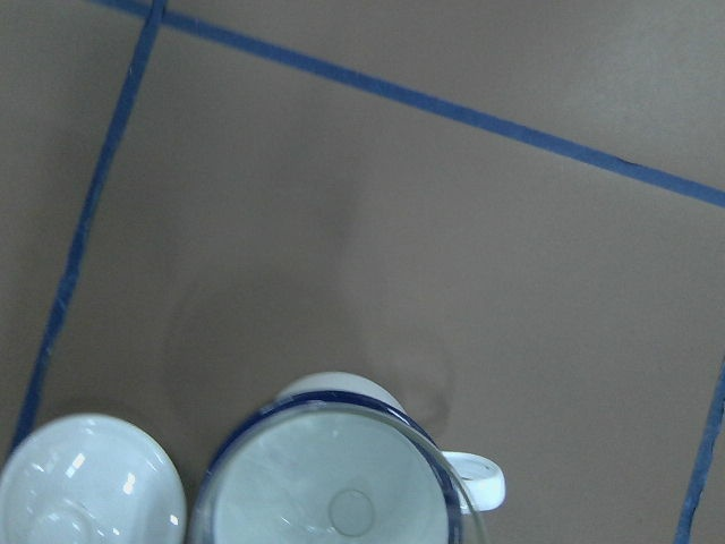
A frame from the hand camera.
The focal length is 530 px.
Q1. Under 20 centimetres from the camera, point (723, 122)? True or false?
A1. False.

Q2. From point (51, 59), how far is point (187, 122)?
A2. Approx. 8.9 centimetres.

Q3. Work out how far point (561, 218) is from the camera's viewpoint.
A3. Approx. 30.7 centimetres.

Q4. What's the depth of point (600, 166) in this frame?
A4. Approx. 30.8 centimetres.

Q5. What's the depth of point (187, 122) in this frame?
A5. Approx. 30.8 centimetres.

